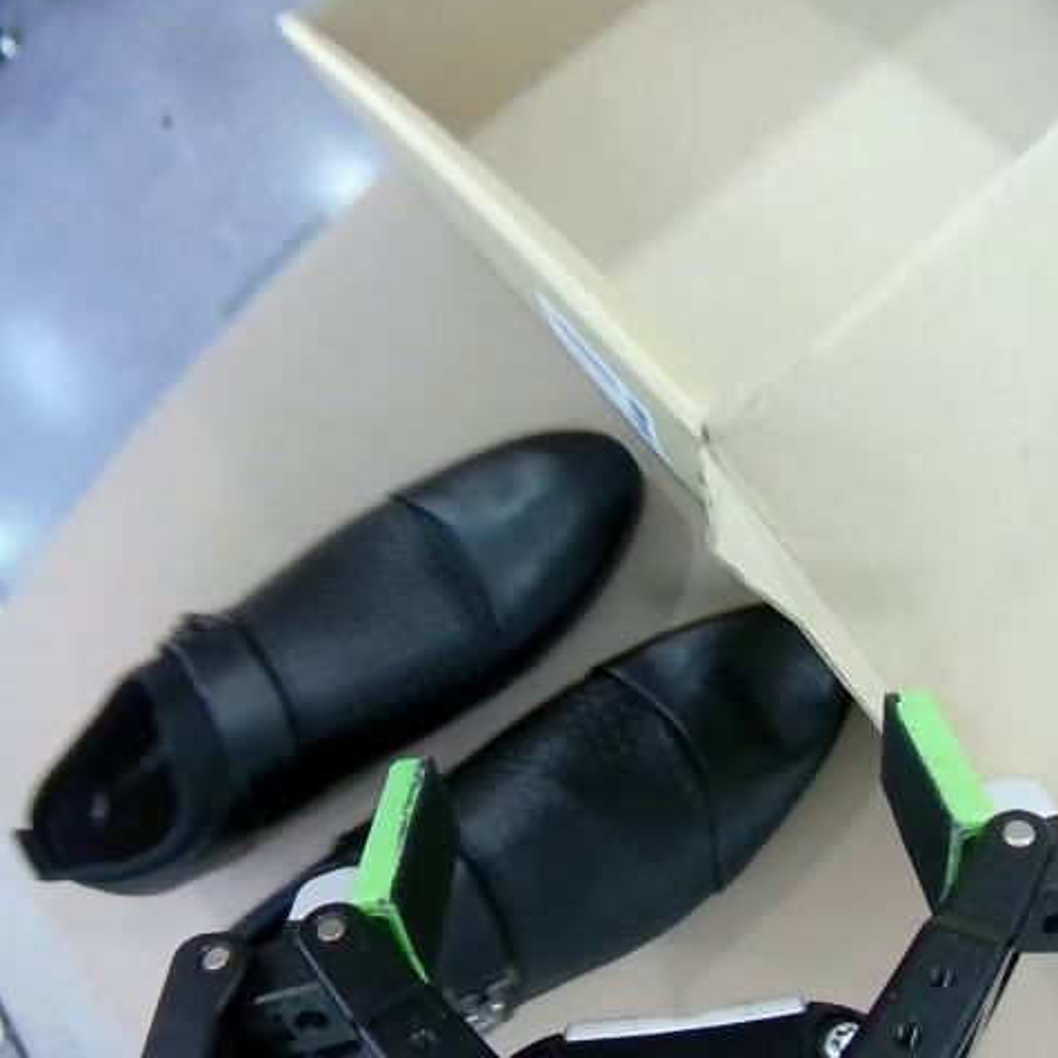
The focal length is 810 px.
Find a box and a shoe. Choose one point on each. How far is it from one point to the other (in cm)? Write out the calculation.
Box: at (963, 378), depth ~ 17.6 cm
Shoe: at (405, 619), depth ~ 26.3 cm
Gap in the image plane ~ 16.1 cm
Depth gap = 26.3 - 17.6 = 8.7 cm
Total distance = sqrt(gap in the image plane**2 + depth gap**2) = sqrt(16.1**2 + 8.7**2) = 18.3 cm
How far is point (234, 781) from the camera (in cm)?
23.7
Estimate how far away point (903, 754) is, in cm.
11.7
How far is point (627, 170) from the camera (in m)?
0.315
